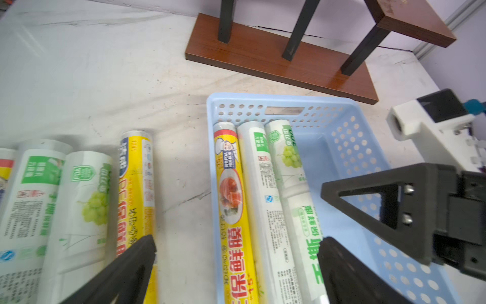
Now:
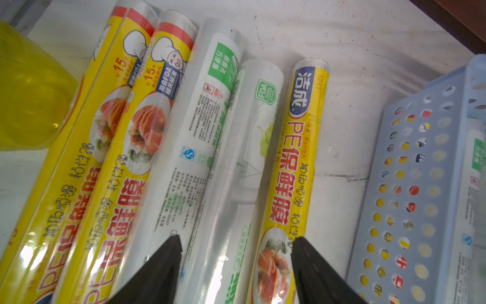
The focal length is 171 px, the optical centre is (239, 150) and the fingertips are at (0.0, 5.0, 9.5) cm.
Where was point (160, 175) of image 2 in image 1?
out of view
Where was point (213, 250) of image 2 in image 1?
out of view
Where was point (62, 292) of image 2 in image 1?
out of view
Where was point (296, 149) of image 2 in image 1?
[124, 201]
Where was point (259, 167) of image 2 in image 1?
[88, 232]
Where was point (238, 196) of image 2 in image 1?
[65, 267]
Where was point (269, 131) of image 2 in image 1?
[94, 199]
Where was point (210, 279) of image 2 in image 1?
out of view
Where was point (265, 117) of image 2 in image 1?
[84, 191]
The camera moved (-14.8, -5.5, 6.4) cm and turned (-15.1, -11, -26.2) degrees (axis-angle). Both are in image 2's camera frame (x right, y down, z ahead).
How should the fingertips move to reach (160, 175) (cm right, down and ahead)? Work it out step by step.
Same point in image 1: out of view, so can't triangulate
Estimated depth ≈ 13.5 cm
Right of the camera = (x - centre x) · depth / focal length = (160 - 239) · 13.5 / 171 = -6.2 cm
Down from the camera = (y - centre y) · depth / focal length = (175 - 150) · 13.5 / 171 = 2.0 cm
Offset = (right, down, depth) - fingertips = (-6.2, 2.0, 13.5) - (0.0, 5.0, 9.5) = (-6.2, -3.0, 4.0) cm
Between the fingers? no
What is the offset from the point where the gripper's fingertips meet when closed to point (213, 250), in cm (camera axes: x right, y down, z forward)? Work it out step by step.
Same point in image 1: out of view, so can't triangulate
Estimated depth ≈ 13.2 cm
Right of the camera ≈ -2.0 cm
Down from the camera ≈ 7.3 cm
Offset = (right, down, depth) - fingertips = (-2.0, 7.3, 13.2) - (0.0, 5.0, 9.5) = (-2.0, 2.3, 3.7) cm
Between the fingers? no
